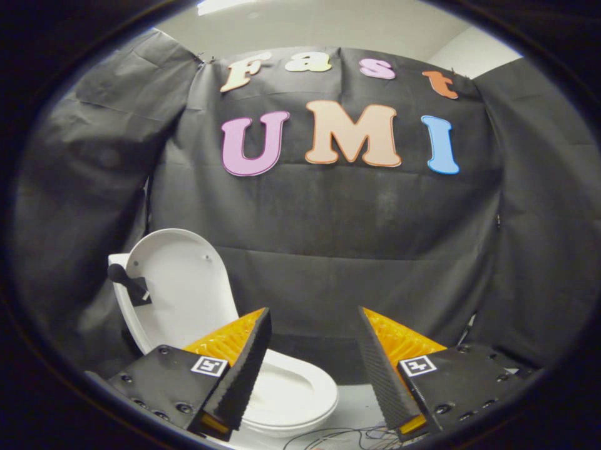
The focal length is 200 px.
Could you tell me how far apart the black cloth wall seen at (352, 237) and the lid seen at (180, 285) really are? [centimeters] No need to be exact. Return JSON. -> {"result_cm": 58}
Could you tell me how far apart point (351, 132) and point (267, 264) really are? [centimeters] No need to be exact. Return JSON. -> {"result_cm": 64}
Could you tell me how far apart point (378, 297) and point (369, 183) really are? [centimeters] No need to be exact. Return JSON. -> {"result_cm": 49}
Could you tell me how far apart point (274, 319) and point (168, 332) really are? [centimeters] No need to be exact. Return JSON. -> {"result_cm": 46}
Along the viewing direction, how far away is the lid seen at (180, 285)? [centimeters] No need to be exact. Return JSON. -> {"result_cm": 47}
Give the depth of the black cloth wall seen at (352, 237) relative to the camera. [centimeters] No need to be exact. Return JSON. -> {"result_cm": 71}
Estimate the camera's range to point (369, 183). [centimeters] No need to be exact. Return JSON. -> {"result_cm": 68}
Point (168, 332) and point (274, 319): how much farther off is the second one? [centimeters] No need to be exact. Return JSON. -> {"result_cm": 37}
